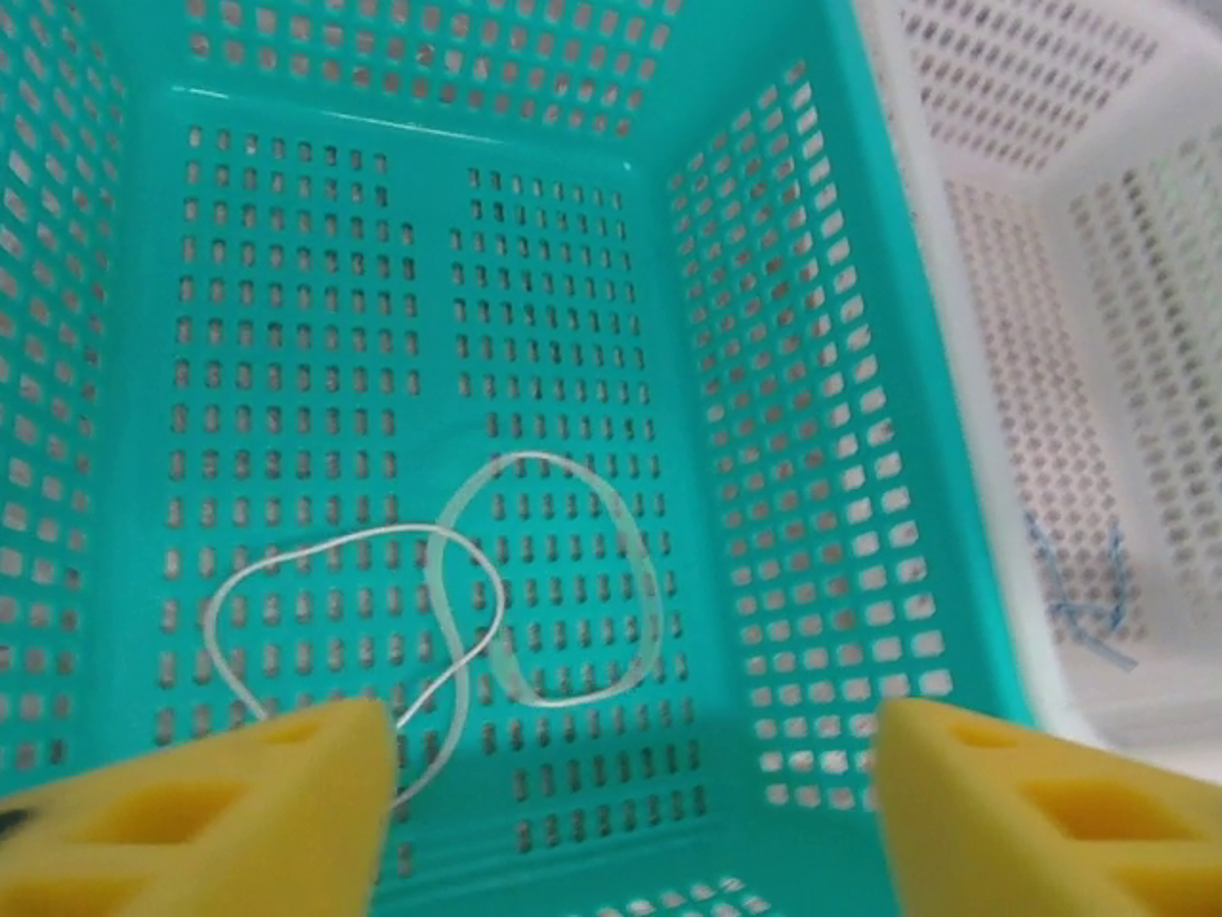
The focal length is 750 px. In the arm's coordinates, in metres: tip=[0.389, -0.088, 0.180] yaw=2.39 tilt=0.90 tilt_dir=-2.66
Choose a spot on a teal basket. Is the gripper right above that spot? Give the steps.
Teal basket: pixel (337, 253)
Where the gripper would land: (431, 754)
Offset right in the picture ≈ -0.050 m
Offset up in the picture ≈ 0.167 m
Picture right, in the arm's axes = (cos(yaw), sin(yaw)) = (cos(2.39), sin(2.39)) = (-0.731, 0.683)
Picture up, in the arm's axes = (-sin(yaw), cos(yaw)) = (-0.683, -0.731)
Move = offset right × picture right + offset up × picture up = -0.050 × (-0.731, 0.683) + 0.167 × (-0.683, -0.731) = (-0.078, -0.156) m
Target = tip + move = (0.389, -0.088) + (-0.078, -0.156) = (0.311, -0.244) m
Distance to move = √((-0.078)² + (-0.156)²) = 0.174 m
Lined up (within 0.02 m)? 0.174 ≥ 0.02, so no
